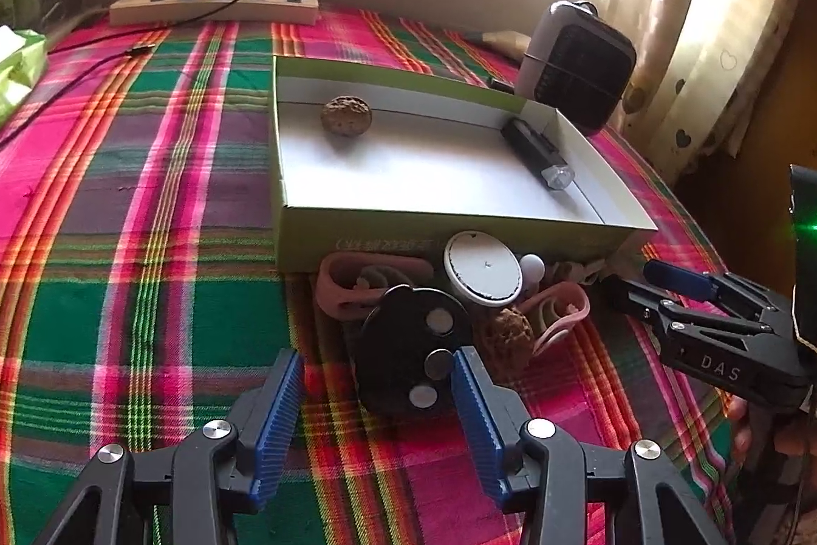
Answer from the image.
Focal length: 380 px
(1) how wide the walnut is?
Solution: 0.030 metres
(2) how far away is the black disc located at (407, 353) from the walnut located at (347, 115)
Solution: 0.144 metres
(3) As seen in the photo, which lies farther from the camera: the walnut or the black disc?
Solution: the walnut
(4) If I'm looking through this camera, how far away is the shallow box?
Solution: 0.140 metres
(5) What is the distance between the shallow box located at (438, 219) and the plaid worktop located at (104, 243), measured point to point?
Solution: 0.143 metres
